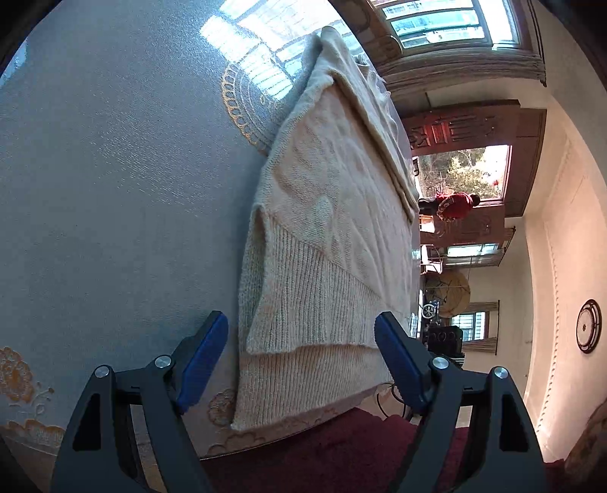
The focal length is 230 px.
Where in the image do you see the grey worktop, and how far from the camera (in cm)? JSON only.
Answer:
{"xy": [114, 190], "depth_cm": 7.2}

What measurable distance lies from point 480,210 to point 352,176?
14.870ft

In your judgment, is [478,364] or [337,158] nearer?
[337,158]

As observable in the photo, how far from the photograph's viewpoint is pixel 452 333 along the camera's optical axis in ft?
1.13

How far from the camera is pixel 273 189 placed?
0.476ft

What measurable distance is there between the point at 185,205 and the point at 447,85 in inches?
114.50

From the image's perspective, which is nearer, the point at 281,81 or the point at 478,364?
the point at 281,81

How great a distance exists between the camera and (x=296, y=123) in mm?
166

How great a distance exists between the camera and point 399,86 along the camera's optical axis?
1901 millimetres

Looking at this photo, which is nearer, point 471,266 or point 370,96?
point 370,96

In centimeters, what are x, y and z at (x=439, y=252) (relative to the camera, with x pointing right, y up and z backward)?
(326.8, 3.7, -467.8)

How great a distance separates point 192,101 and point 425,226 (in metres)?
4.60

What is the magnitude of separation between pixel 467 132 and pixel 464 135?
85 mm

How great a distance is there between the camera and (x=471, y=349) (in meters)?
4.82

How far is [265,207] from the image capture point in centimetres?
13.7

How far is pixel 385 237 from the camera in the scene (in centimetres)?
32.9

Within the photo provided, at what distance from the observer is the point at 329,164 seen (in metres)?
0.21

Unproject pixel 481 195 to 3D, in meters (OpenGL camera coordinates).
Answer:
(3.451, 1.103, -3.283)
